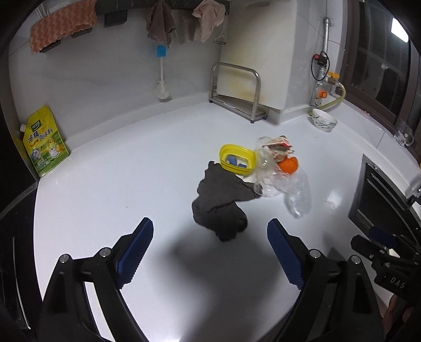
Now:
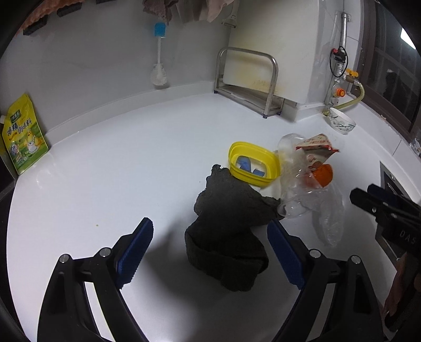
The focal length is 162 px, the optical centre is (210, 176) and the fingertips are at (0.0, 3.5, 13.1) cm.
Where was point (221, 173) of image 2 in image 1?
[215, 167]
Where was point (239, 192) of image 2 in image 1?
[228, 180]
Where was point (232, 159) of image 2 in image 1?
[222, 157]
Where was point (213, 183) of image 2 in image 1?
[209, 174]
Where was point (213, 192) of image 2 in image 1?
[209, 180]
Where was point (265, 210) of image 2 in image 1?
[246, 191]
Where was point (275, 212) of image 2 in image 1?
[253, 191]
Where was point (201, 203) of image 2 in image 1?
[202, 187]
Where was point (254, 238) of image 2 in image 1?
[238, 208]
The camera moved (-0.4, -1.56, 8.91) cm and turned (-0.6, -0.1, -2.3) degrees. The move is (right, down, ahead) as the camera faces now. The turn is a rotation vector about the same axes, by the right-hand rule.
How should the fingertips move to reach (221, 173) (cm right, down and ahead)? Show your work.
Same point in image 1: (215, 167)
Lens distortion: small
Corrected for the turn = (215, 167) rotated by (0.6, 0.1, 2.3) degrees = (216, 166)
Disparity in y = 166 − 173 = -7 px, too small to triangulate
Depth by eye ≈ 19.8 cm
Right of the camera = (x − centre x) × depth / focal length = (221 − 210) × 19.8 / 162 = 1.3 cm
Down from the camera = (y − centre y) × depth / focal length = (173 − 176) × 19.8 / 162 = -0.4 cm
From the fingertips = (right, down, depth) − fingertips = (1.3, -0.4, 19.8) − (0.0, 3.5, 13.1) = (1.3, -3.9, 6.7) cm
Between the fingers? no
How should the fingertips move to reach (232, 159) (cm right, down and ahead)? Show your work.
Same point in image 1: (222, 157)
Lens distortion: small
Corrected for the turn = (222, 157) rotated by (0.6, 0.1, 2.3) degrees = (223, 156)
Disparity in x = 223 − 232 = -9 px, too small to triangulate
Depth by eye ≈ 21.1 cm
Right of the camera ≈ 2.8 cm
Down from the camera ≈ -2.4 cm
From the fingertips = (right, down, depth) − fingertips = (2.8, -2.4, 21.1) − (0.0, 3.5, 13.1) = (2.8, -5.9, 8.0) cm
Between the fingers? no
